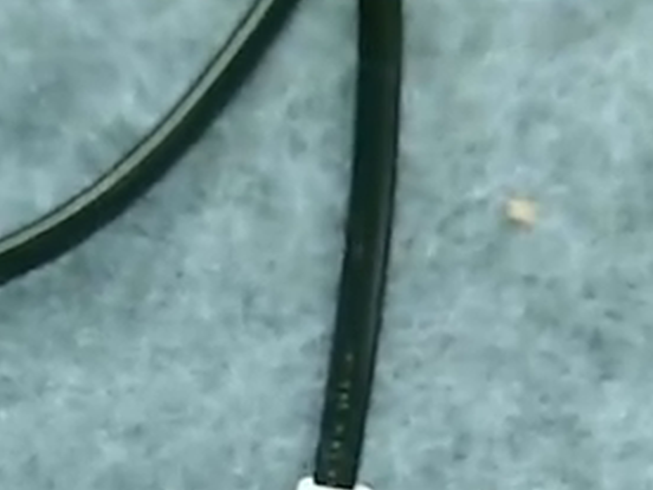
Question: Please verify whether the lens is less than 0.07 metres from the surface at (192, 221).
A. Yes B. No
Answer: B

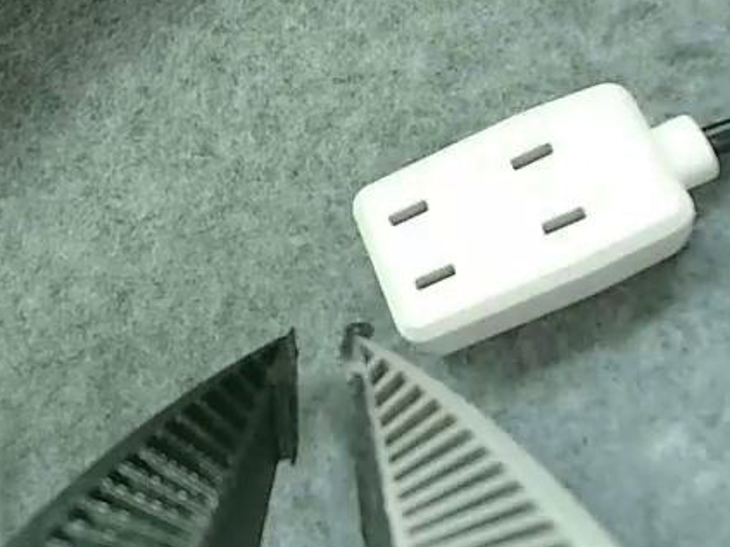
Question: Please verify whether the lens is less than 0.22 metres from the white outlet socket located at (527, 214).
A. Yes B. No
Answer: A

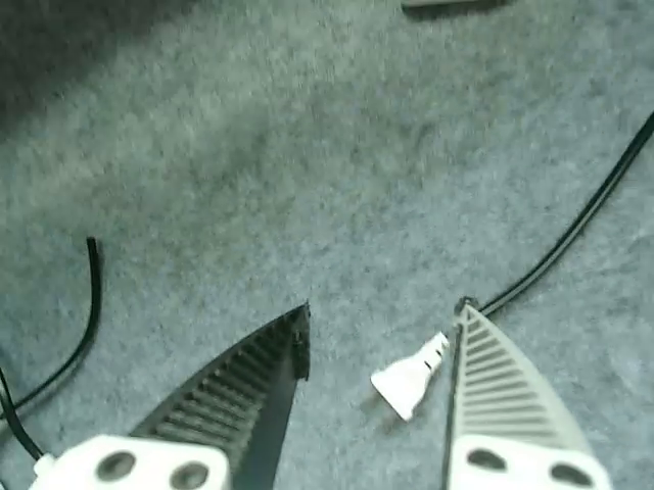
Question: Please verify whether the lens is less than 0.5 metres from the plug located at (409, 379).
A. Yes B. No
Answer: A

